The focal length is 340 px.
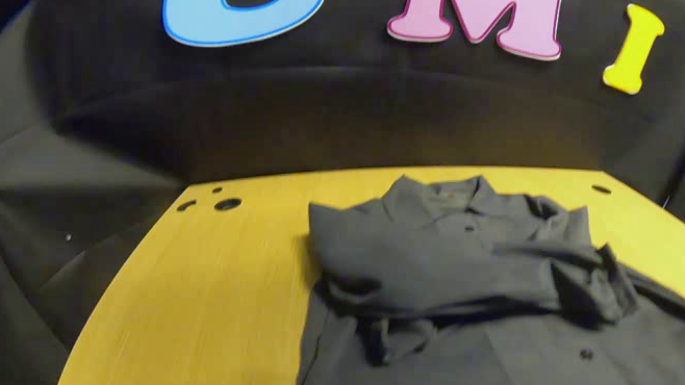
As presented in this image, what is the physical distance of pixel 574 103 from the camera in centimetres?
60.5

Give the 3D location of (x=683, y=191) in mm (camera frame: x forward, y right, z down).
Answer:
(607, 985, -87)

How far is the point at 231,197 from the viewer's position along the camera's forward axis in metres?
0.64

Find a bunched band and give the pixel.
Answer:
[458, 282]

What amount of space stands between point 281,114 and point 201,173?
9.25 inches

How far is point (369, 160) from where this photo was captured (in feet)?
2.35

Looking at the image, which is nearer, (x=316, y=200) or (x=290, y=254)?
(x=290, y=254)

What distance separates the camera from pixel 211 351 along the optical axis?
0.27 metres

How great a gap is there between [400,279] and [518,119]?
563 millimetres

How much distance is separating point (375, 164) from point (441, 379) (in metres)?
0.56

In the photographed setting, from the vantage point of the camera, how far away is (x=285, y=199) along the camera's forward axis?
61.1cm

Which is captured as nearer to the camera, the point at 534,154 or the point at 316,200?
the point at 316,200

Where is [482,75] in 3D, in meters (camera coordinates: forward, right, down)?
(0.584, 0.255, -0.277)

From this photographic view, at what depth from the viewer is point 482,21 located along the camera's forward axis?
1.665 feet

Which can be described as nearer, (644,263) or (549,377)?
(549,377)

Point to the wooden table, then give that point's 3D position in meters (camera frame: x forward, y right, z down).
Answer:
[177, 318], at (0.321, -0.195, 0.146)

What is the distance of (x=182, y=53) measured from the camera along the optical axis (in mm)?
518

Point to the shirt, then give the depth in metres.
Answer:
[468,339], 0.248 metres

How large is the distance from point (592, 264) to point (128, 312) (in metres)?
0.54

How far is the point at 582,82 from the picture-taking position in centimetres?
57.1
